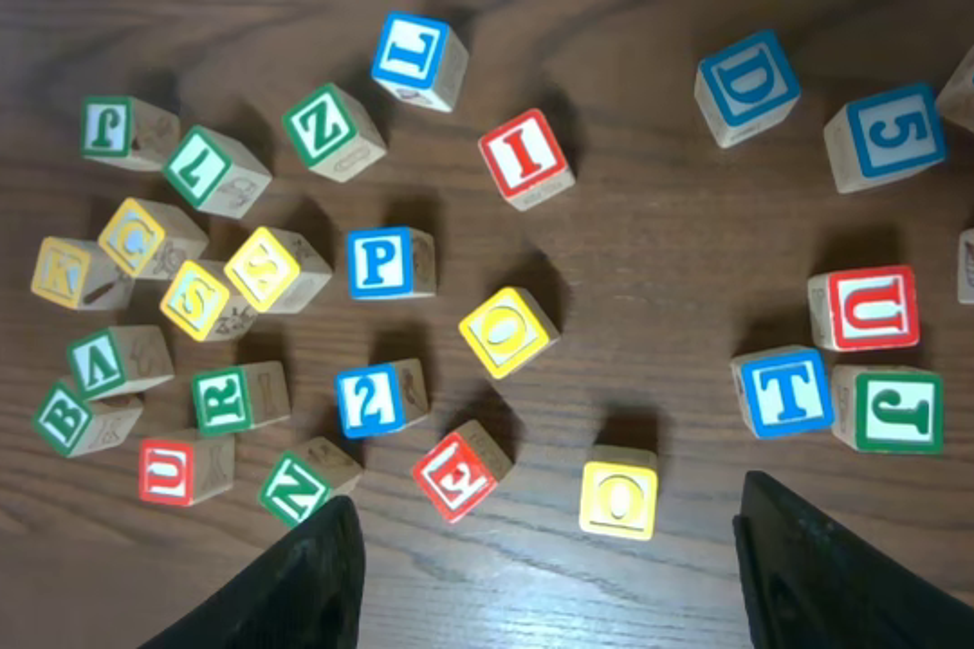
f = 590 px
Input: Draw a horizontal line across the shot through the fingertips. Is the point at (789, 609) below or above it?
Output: below
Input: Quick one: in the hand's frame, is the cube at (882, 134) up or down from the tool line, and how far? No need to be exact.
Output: up by 0.04 m
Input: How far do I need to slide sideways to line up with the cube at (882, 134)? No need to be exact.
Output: right by 0.13 m
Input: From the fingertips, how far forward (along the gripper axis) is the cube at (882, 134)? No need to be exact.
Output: 0.16 m
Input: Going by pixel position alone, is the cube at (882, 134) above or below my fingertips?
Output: above
